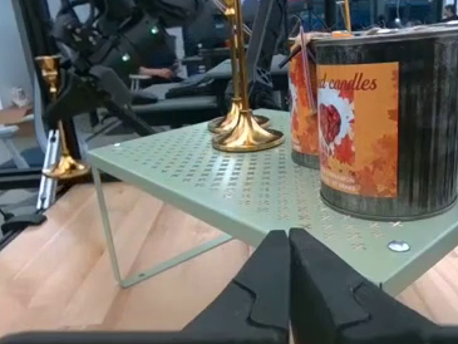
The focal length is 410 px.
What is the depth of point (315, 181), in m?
0.27
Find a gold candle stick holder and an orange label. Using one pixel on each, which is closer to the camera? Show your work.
Gold candle stick holder: at (69, 168), depth ≈ 74.3 cm
Orange label: at (359, 87), depth ≈ 17.0 cm
Depths: 17.0 < 74.3
Closer to the camera: orange label
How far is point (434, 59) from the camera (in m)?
0.16
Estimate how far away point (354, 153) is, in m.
0.18
